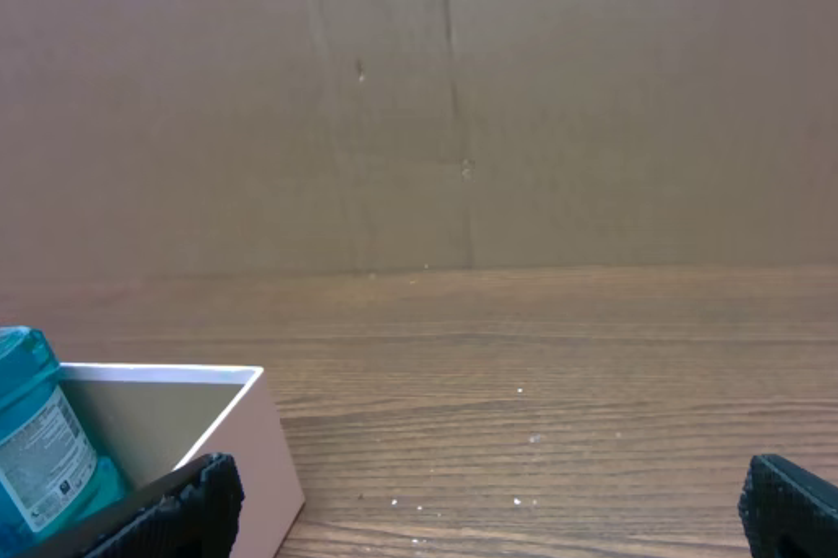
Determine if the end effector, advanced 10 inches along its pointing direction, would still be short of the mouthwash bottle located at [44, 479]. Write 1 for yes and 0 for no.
0
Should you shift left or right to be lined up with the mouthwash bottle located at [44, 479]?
left
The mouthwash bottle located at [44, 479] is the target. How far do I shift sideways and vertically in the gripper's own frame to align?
left: 9.2 inches, down: 5.4 inches
